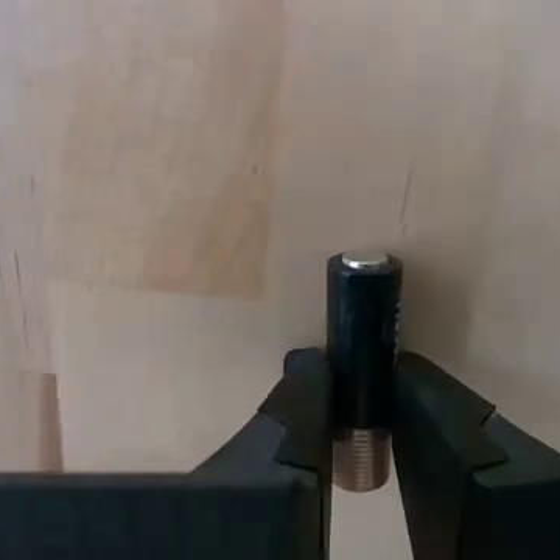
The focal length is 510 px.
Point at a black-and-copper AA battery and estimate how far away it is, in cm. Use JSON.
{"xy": [364, 273], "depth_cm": 8.6}
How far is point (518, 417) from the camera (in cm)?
10.7
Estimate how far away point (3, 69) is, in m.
0.083
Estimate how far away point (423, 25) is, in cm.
8.1
